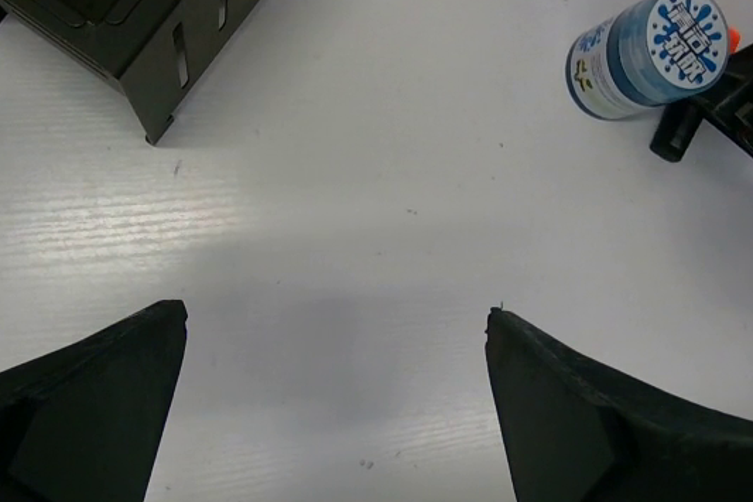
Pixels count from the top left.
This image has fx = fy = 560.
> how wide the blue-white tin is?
61 mm
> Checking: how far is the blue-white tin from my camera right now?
316 mm
